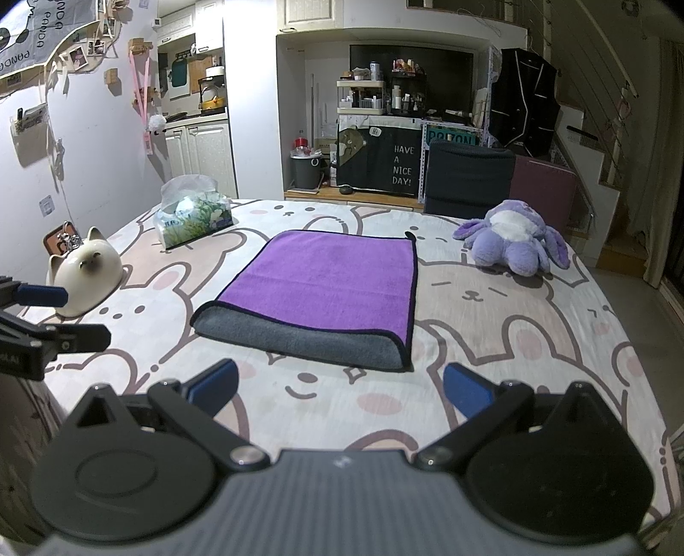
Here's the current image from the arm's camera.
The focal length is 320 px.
Need depth of point <244, 462> from the camera.
=> 54 mm
is point <602, 389> nearer to camera compared to point <194, 210>
True or false?
=> True
Estimate depth: point <336, 436>.
=> 303 mm
Roughly how far is point <553, 232> from point <602, 389> in the actual scene?
=> 366 mm
